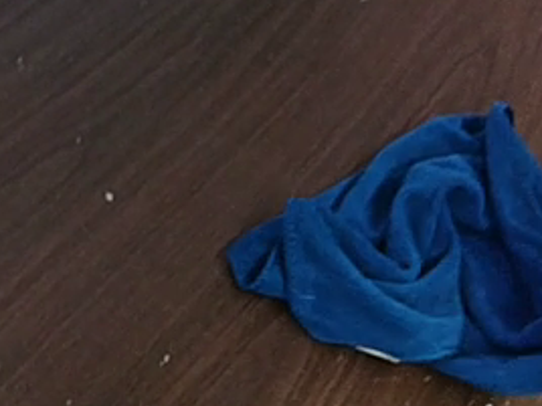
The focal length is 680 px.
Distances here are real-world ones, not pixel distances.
The distance of the spot at pixel x=126, y=287 from the spot at pixel x=249, y=217 is about 8.3 cm.
Of the spot at pixel x=249, y=217 and the spot at pixel x=520, y=27, the one with the larger depth is the spot at pixel x=520, y=27.
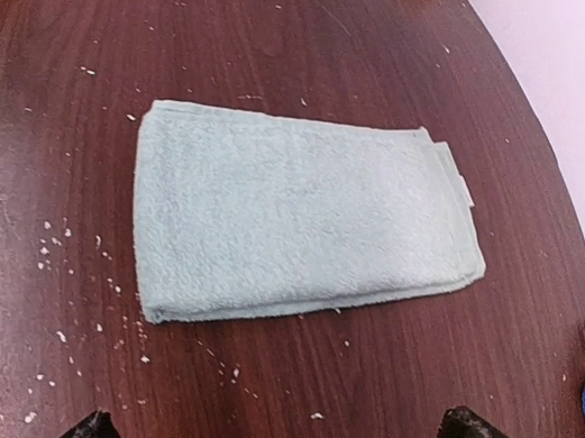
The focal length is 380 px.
The distance of the spot at pixel x=305, y=277 from the spot at pixel x=193, y=308 is about 6.4 cm.
Of the spot at pixel x=193, y=308 and the spot at pixel x=305, y=277, the one with the larger depth is the spot at pixel x=305, y=277.
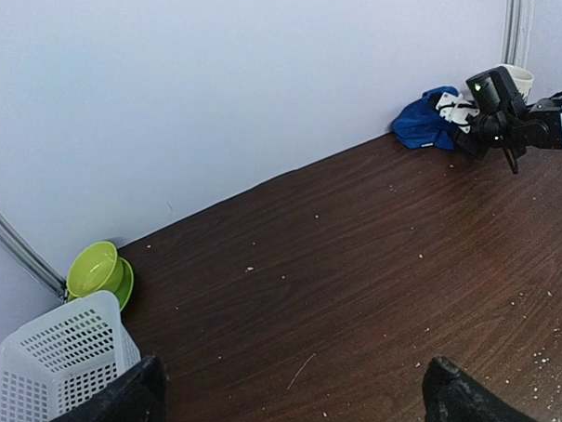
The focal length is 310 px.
The distance of the spot at pixel x=529, y=406 from the spot at pixel x=473, y=107 is about 48.3 cm.
Of the spot at pixel x=97, y=49 and the spot at pixel x=473, y=107, the one with the larger depth is the spot at pixel x=473, y=107.
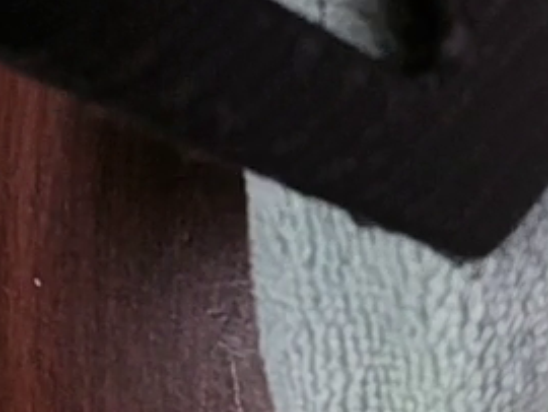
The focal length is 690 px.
The distance of the spot at pixel x=384, y=270 from the spot at pixel x=437, y=291 is about 0.5 cm.
Of the spot at pixel x=384, y=270 and the spot at pixel x=39, y=327, the one with the larger depth is the spot at pixel x=39, y=327.
